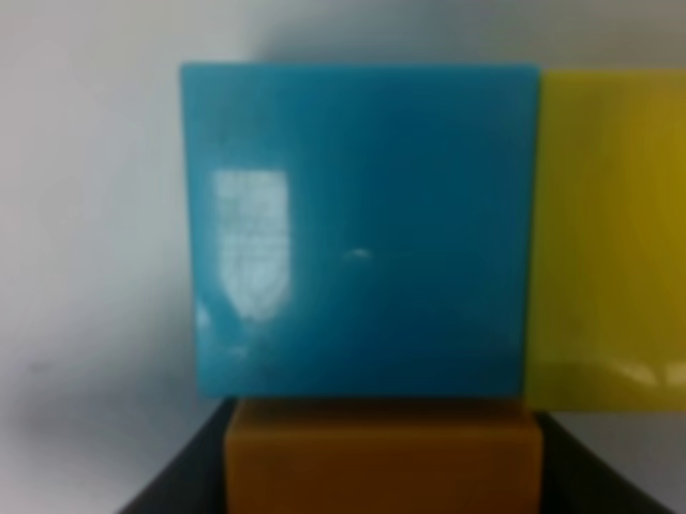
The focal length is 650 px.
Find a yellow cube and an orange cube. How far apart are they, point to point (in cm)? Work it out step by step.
Yellow cube: pixel (611, 236), depth ≈ 8.1 cm
Orange cube: pixel (382, 455), depth ≈ 9.1 cm
Difference across the image ≈ 4.1 cm
Depth difference = 9.1 − 8.1 = 1.0 cm
Distance = √(difference across the image² + depth difference²) = √(4.1² + 1.0²) = 4.2 cm
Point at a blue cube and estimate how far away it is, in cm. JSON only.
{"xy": [359, 230], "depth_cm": 8.1}
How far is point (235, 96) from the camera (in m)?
0.08
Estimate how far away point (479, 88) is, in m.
0.08
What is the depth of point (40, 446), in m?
0.13
